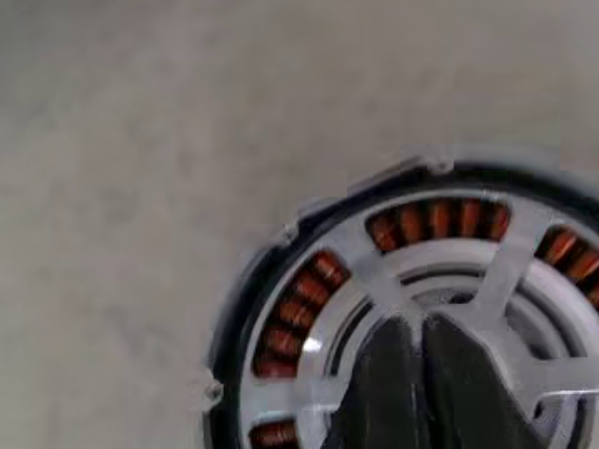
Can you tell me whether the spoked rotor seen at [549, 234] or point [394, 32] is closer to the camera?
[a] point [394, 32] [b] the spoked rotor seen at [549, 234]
[b] the spoked rotor seen at [549, 234]
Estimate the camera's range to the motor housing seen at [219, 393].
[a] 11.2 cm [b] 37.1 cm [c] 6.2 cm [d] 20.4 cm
[a] 11.2 cm
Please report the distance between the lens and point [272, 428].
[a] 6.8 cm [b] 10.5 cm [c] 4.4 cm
[b] 10.5 cm
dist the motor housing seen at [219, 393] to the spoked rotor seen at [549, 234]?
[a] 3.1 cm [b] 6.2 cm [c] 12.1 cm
[b] 6.2 cm
